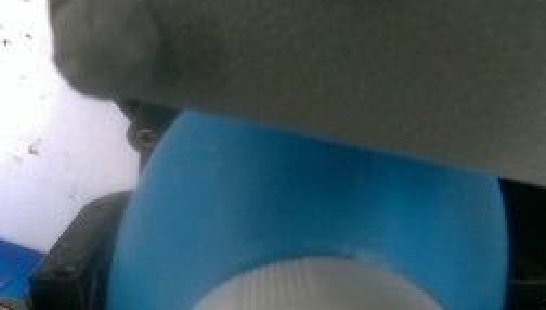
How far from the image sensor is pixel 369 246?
6.8cm

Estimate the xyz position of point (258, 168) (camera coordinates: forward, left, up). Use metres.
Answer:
(0.070, 0.002, -0.002)

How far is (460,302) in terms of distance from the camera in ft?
0.24

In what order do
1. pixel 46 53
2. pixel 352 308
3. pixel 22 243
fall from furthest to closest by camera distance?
pixel 22 243
pixel 46 53
pixel 352 308

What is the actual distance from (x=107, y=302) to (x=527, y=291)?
7.0 cm

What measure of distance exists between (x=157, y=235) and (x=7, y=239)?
0.33 metres

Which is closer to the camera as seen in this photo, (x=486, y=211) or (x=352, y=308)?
(x=352, y=308)

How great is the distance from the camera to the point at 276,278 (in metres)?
0.06

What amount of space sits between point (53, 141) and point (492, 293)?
0.32 meters

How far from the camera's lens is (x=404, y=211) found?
71 millimetres

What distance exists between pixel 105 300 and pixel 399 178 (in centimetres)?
5.3

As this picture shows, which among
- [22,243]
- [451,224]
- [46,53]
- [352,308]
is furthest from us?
[22,243]

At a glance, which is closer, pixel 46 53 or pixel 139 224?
pixel 139 224

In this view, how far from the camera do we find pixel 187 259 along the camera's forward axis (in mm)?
68

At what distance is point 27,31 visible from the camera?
30.9cm

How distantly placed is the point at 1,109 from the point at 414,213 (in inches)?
12.95

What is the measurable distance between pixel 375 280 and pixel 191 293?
2.6cm

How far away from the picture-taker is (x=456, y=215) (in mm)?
76

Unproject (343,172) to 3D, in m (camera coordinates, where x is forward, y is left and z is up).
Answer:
(0.070, -0.010, -0.003)

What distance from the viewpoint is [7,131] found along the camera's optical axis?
321 millimetres

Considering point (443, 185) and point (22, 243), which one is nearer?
point (443, 185)

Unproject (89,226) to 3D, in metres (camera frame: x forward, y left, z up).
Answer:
(0.088, 0.036, -0.014)

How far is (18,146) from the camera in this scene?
0.32 meters
